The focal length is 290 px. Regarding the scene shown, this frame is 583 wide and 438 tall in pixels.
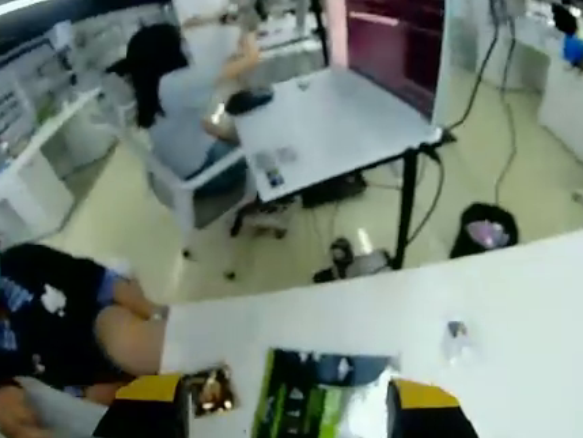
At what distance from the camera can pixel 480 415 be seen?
208 mm

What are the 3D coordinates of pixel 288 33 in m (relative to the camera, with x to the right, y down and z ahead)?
(-0.007, -0.782, 1.028)

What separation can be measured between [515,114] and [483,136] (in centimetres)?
73.0

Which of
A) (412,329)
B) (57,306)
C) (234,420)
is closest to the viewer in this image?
(234,420)

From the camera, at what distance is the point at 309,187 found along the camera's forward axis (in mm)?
341

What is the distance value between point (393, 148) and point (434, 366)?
0.871 ft

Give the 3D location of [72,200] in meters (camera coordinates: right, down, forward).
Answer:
(-2.015, -0.225, 2.105)

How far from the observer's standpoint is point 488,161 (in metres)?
1.55

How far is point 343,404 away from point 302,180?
261 millimetres

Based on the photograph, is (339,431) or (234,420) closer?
(339,431)

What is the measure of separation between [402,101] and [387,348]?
331 millimetres

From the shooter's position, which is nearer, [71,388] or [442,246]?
[71,388]

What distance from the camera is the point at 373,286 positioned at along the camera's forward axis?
0.35 m

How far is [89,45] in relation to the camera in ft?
9.40

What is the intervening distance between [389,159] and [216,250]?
1.21m

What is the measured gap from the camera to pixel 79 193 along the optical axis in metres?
2.31

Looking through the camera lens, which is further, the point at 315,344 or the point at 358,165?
the point at 358,165

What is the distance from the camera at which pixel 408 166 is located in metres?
0.58

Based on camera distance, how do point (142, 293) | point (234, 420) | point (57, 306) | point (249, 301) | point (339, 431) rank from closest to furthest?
point (339, 431) → point (234, 420) → point (249, 301) → point (57, 306) → point (142, 293)

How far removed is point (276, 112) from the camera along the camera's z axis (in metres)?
0.47

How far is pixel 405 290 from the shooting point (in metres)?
0.34

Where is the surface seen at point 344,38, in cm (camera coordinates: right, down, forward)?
(9.8, -33.7, 45.5)

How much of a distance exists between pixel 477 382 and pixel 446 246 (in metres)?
1.10
